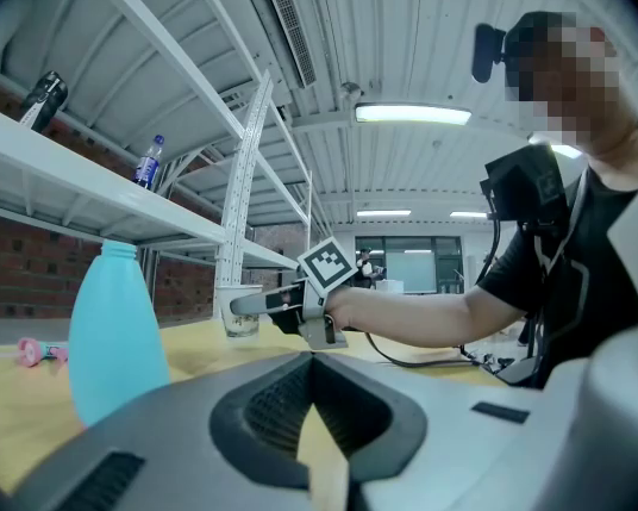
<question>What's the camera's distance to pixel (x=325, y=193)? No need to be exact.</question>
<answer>377 cm</answer>
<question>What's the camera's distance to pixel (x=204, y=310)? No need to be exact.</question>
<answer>114 cm</answer>
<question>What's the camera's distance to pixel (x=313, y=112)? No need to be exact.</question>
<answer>185 cm</answer>
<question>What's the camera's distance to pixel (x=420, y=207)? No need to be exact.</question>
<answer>392 cm</answer>
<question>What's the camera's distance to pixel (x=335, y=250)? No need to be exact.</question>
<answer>26 cm</answer>
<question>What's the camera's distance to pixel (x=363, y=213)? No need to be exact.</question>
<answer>395 cm</answer>
